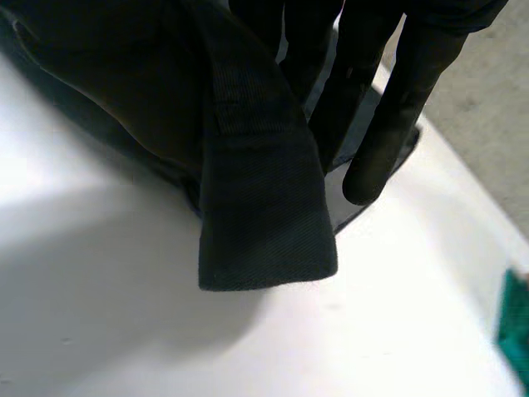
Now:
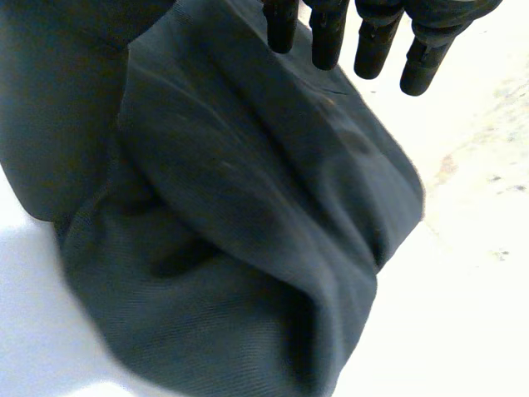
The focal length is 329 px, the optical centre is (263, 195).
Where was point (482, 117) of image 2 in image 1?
out of view
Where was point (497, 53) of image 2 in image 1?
out of view
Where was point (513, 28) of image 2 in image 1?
out of view
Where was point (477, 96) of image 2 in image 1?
out of view
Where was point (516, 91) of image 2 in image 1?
out of view
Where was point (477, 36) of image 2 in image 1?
out of view
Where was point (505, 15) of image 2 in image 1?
out of view
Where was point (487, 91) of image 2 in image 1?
out of view
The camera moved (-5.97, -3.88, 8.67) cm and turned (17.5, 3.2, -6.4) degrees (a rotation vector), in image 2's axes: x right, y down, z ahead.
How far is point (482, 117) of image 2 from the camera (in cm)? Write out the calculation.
Same point in image 1: out of view, so can't triangulate
Depth ≈ 62.2 cm
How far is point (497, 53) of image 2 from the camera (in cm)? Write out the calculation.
Same point in image 1: out of view, so can't triangulate
Depth ≈ 61.6 cm
